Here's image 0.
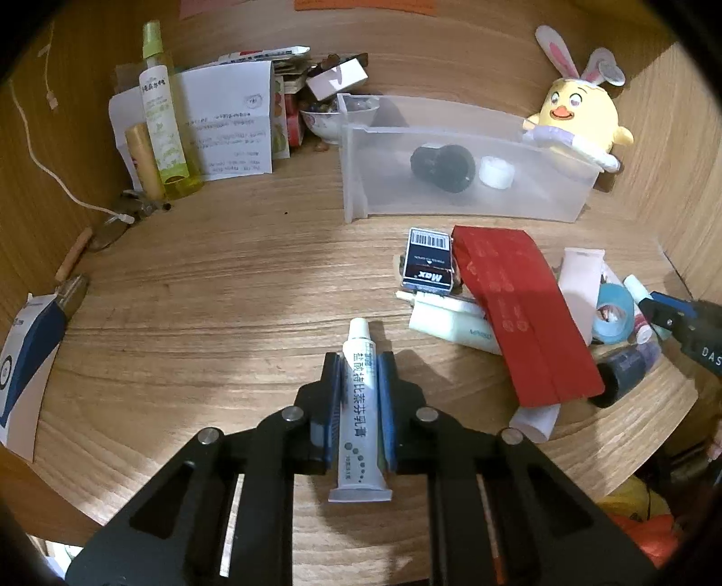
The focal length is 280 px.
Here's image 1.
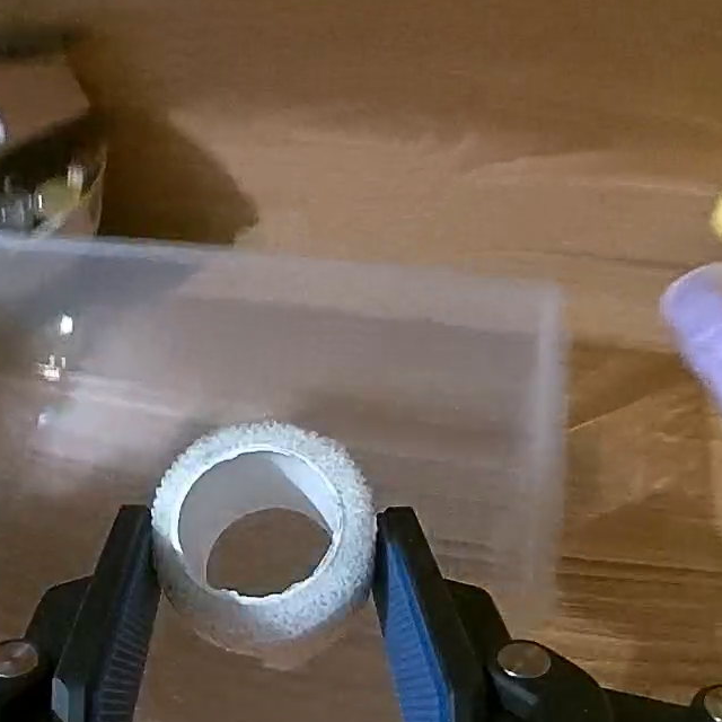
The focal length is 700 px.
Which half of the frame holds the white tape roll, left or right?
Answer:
left
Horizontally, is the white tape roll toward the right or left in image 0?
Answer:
right
